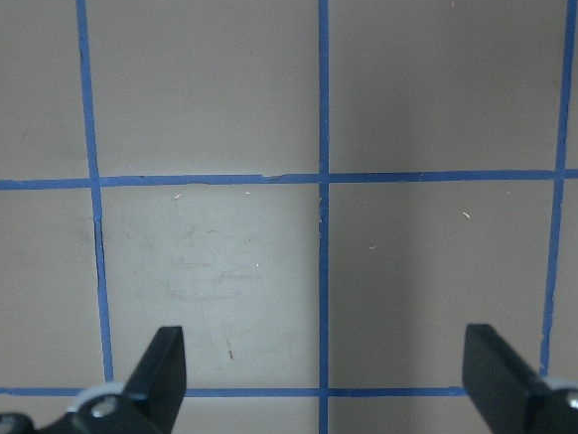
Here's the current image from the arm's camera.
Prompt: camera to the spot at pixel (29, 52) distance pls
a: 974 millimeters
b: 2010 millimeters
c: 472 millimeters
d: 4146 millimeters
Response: c

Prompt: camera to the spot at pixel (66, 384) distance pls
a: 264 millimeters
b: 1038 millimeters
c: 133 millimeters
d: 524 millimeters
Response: d

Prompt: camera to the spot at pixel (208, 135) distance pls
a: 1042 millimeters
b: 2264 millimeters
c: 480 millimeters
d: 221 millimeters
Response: c

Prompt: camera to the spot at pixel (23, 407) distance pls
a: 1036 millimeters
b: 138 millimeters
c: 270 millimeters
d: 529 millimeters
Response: d

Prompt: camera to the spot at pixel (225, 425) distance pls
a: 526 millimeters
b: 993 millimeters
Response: a

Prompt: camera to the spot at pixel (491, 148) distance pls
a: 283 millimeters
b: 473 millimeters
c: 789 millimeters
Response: b

